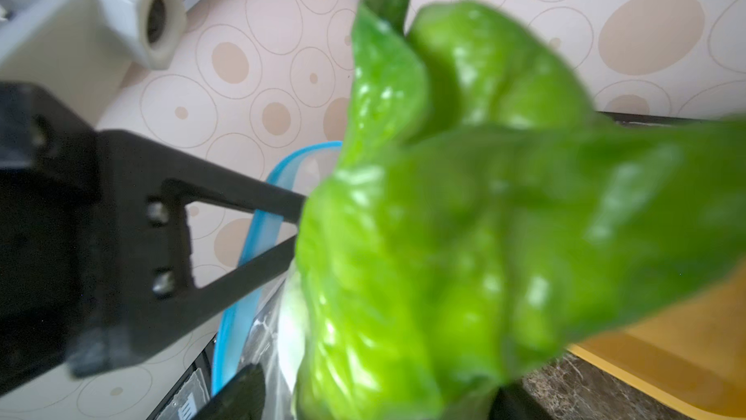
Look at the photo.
Q1. fingertips to the yellow plastic tray at pixel column 690, row 357 under 50 cm?
A: Yes B: No
A1. A: Yes

